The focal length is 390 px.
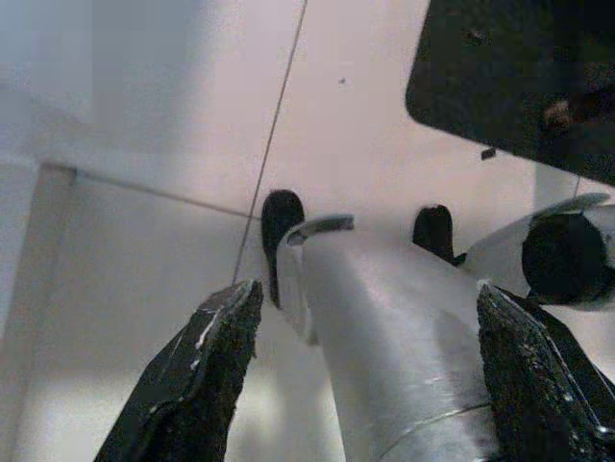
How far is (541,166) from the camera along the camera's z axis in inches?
26.99

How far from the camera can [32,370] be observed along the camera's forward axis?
1.861 feet

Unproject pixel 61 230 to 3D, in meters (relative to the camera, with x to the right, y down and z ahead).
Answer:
(-0.370, 0.001, 0.577)

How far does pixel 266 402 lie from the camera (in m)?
0.649

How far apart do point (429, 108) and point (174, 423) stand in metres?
0.658

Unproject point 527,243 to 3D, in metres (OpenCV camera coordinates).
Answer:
(0.213, 0.014, 0.385)

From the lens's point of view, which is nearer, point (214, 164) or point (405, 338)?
point (405, 338)

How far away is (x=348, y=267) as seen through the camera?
202 mm

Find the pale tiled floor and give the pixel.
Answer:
[145,242]

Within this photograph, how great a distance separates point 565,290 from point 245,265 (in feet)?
1.482

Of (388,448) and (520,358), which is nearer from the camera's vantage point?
(520,358)

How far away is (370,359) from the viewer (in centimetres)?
12.9

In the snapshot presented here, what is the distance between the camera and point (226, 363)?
0.288 feet

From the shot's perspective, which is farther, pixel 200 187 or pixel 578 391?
pixel 200 187

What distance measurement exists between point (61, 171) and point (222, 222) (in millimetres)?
235

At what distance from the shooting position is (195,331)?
0.084 metres

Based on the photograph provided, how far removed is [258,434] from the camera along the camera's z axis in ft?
2.129

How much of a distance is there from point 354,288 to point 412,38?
0.594 metres
